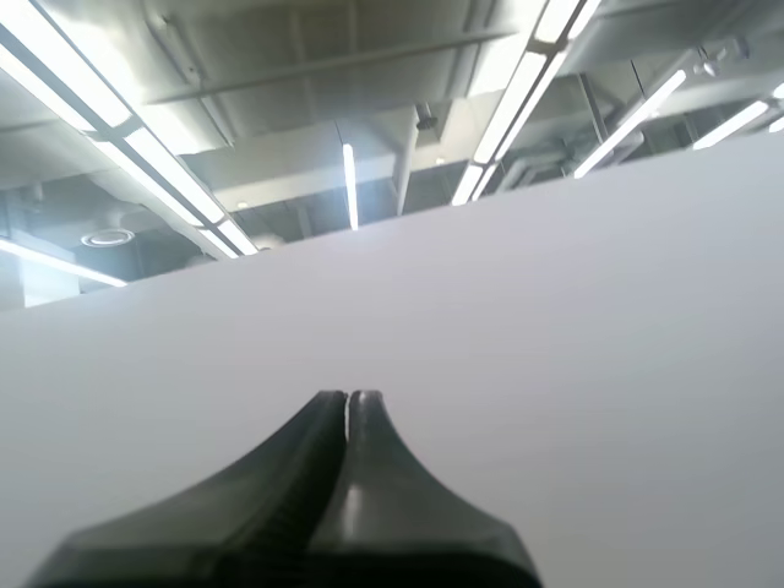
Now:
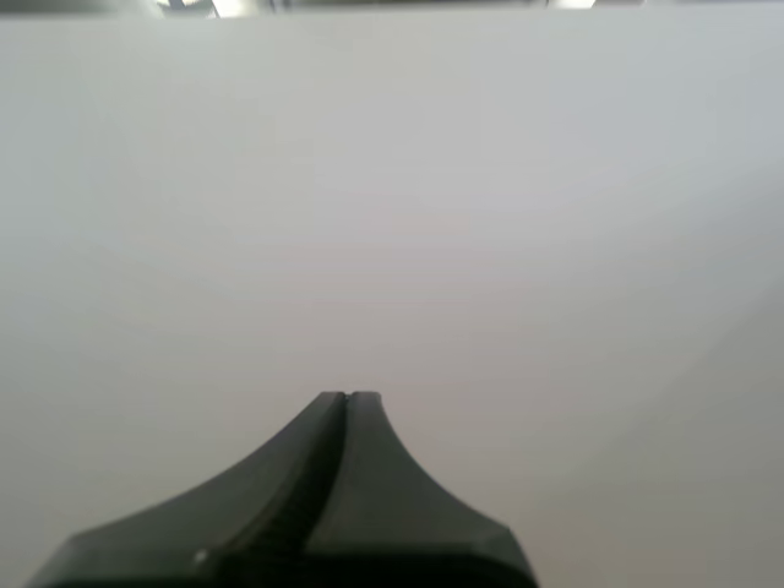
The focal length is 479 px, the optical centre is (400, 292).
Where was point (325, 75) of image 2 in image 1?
[283, 335]
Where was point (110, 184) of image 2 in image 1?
[48, 521]
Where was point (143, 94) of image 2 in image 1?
[73, 398]
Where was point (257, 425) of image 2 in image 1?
out of view
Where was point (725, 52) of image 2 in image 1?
[717, 218]
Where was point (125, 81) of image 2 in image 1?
[48, 386]
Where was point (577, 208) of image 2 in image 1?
[603, 437]
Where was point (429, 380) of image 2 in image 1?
out of view
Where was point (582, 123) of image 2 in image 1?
[586, 333]
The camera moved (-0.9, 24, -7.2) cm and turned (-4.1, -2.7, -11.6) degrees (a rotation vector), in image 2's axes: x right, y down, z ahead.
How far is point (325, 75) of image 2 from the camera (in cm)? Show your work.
In image 1: (283, 335)
Lens distortion: small
Without the rotation = (283, 335) rotated by (4.1, 2.7, 11.6) degrees = (304, 279)
Parallax in y = 279 - 75 = 204 px
Pixels from centre = 279 - 292 = -13 px
Depth = (focal length * move down - pixels from centre * move ahead) / parallax = (479 * 24 - (-13) * (-7.2)) / 204 = (11496 - 93.6) / 204 = 11402.4 / 204 = 55.9 cm
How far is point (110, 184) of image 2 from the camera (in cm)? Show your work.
In image 1: (48, 521)
Lens distortion: small
Without the rotation = (48, 521) rotated by (4.1, 2.7, 11.6) degrees = (57, 406)
Parallax in y = 406 - 184 = 222 px
Pixels from centre = 406 - 292 = 114 px
Depth = (focal length * move down - pixels from centre * move ahead) / parallax = (479 * 24 - 114 * (-7.2)) / 222 = (11496 - (-820.8)) / 222 = 12316.8 / 222 = 55.5 cm
